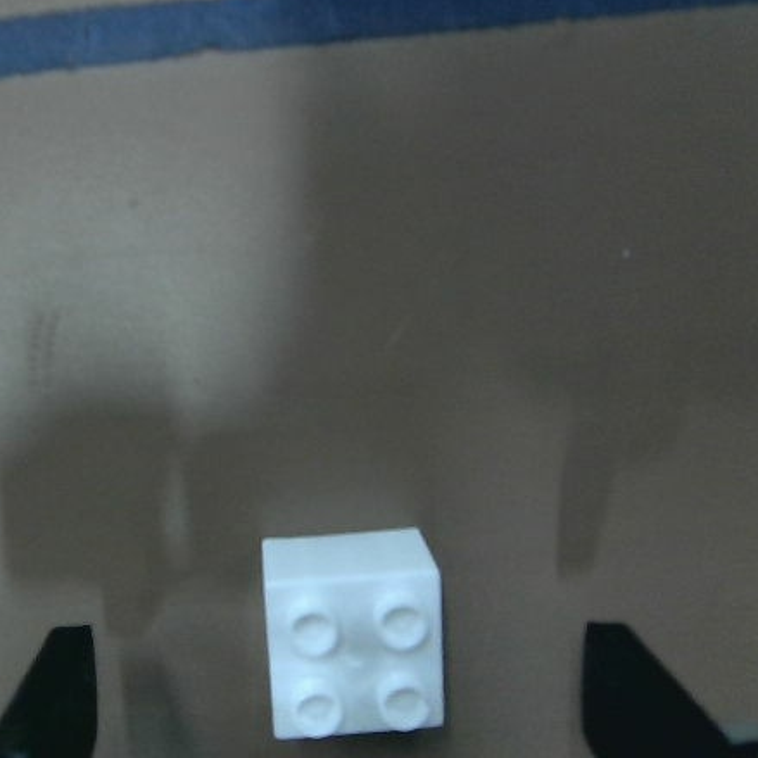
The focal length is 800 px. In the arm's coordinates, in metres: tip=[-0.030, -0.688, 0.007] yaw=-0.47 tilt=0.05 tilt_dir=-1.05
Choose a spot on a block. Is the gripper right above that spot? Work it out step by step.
Block: at (349, 619)
Where the gripper would land: (342, 634)
Error right in the image ≈ 0.001 m
Error up in the image ≈ 0.007 m
Image right, in the arm's axes = (cos(yaw), sin(yaw)) = (cos(-0.47), sin(-0.47)) = (0.892, -0.453)
Image up, in the arm's axes = (-sin(yaw), cos(yaw)) = (0.453, 0.892)
Move = error right × image right + error up × image up = 0.001 × (0.892, -0.453) + 0.007 × (0.453, 0.892) = (0.004, 0.006) m
Target = tip + move = (-0.030, -0.688) + (0.004, 0.006) = (-0.026, -0.682) m
Length of the move = √(0.004² + 0.006²) = 0.007 m
Lined up (within 0.02 m)? 0.007 < 0.02, so yes
